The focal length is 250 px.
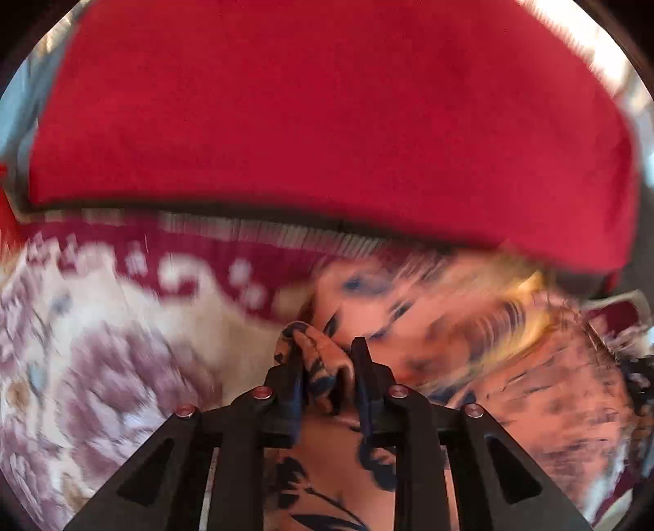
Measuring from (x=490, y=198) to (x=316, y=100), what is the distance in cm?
23.0

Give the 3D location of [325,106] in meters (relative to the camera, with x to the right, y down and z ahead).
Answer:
(0.002, -0.176, 0.210)

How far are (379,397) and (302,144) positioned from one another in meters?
0.235

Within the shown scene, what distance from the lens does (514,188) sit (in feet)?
0.781

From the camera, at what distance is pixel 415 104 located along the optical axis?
20.6 centimetres

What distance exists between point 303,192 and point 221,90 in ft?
0.501

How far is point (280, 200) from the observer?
0.804 ft

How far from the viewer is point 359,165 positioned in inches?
9.32

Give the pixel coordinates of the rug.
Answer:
(102, 327)

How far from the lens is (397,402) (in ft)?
0.245

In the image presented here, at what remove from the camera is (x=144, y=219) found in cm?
21.7

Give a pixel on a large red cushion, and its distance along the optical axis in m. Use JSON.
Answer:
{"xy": [327, 114], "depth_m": 0.214}

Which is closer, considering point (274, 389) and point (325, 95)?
point (274, 389)

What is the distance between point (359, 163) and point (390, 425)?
0.772 ft

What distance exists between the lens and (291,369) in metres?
0.101

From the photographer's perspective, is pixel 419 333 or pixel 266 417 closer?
pixel 266 417

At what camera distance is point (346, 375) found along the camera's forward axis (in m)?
0.103

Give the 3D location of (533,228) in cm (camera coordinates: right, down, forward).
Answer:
(29.8, -7.3, 25.9)

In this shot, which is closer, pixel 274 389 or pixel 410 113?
pixel 274 389
